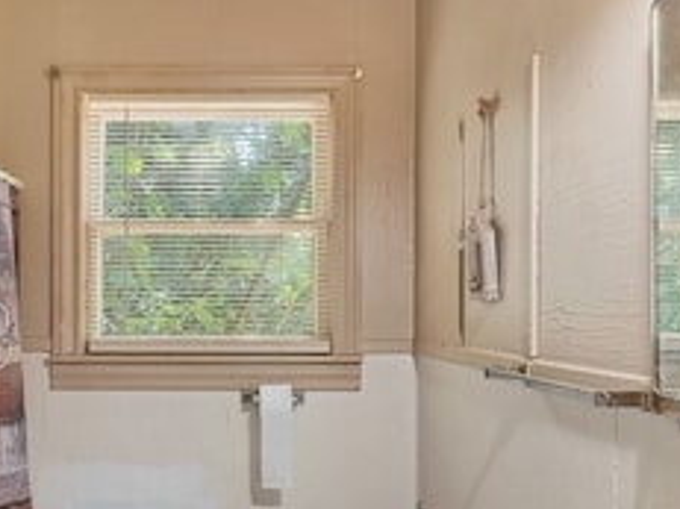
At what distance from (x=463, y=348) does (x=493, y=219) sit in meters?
0.37

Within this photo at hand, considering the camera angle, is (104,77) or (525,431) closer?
(525,431)

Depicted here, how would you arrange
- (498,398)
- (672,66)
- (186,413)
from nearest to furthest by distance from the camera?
(672,66) → (498,398) → (186,413)

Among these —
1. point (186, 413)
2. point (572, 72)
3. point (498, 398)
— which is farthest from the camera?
point (186, 413)

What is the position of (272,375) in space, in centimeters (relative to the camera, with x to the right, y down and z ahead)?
(-23, 39, 241)

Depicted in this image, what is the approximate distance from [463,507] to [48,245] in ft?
4.75

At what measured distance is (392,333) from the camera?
252 cm

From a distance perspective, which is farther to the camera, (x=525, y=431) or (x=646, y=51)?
(x=525, y=431)

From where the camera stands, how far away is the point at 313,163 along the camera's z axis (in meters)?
2.53

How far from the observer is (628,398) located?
121cm

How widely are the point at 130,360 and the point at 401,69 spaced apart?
4.15 feet

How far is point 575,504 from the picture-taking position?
145cm

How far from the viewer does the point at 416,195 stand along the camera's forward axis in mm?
2542

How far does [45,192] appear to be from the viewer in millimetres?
2352

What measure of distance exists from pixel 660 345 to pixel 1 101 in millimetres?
2019

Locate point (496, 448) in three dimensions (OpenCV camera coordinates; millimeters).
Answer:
(344, 456, 1848)

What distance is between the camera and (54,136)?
2.36 m

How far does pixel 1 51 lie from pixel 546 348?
1854 mm

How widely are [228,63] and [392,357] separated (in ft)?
3.52

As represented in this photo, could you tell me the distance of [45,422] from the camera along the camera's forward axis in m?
2.29

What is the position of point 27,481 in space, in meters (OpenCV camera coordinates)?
(-0.93, 0.67, 2.12)

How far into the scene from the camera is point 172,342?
2.38 metres

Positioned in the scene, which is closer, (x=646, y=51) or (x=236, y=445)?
(x=646, y=51)
